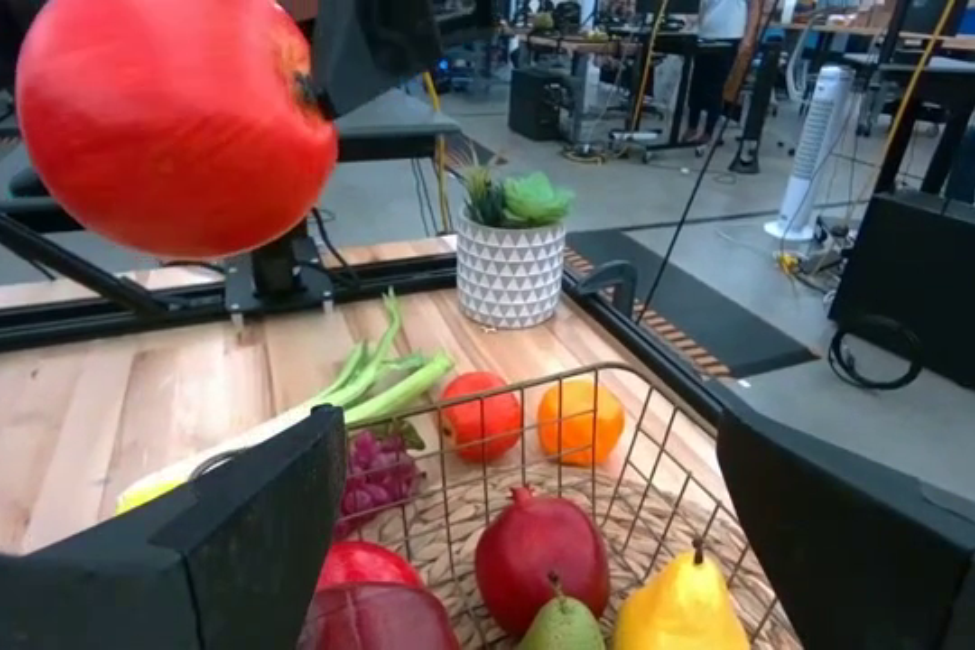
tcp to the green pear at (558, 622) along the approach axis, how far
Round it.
11 cm more.
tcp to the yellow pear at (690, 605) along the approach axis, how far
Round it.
13 cm more.
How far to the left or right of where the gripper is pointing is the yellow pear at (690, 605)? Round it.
Just about 9 cm to the right.
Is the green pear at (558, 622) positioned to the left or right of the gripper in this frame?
Pretty sure it's right.
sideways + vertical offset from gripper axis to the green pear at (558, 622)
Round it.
It's 2 cm to the right and 17 cm down.
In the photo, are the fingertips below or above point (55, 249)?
In the photo, the fingertips are below point (55, 249).
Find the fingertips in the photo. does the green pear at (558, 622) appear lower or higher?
In the photo, the green pear at (558, 622) appears lower than the fingertips.
